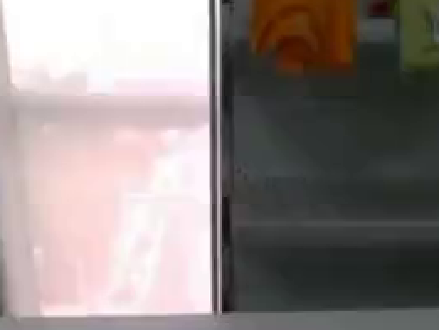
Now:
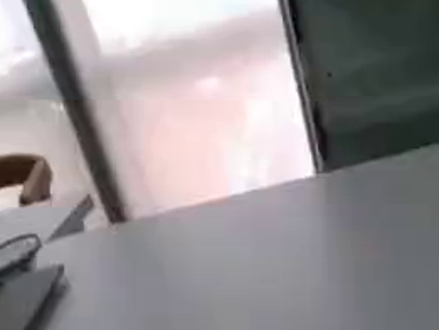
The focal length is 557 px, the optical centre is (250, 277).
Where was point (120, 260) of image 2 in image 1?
out of view
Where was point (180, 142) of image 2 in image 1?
[75, 198]
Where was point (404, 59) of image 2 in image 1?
[319, 179]
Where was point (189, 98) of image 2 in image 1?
[95, 157]
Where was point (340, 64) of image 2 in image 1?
[258, 167]
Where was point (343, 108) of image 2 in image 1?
[254, 217]
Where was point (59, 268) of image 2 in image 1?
out of view
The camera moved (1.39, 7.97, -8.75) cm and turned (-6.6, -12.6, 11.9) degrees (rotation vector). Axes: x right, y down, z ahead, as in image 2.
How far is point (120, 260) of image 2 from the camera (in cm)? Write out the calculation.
Match in image 1: out of view, so can't triangulate
Depth ≈ 54.7 cm
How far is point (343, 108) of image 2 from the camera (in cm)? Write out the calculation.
Match in image 1: (254, 217)
Lens distortion: small
Corrected for the turn = (254, 217) rotated by (6.6, 12.6, -11.9) degrees = (359, 136)
Parallax in y = 136 − 108 = 28 px
Pixels from centre = 136 − 277 = -141 px
Depth = (focal length × move down − pixels from centre × move ahead) / parallax = (557 × 7.97 − (-141) × (-8.75)) / 28 = (4439.29 − 1233.75) / 28 = 3205.54 / 28 = 114.5 cm
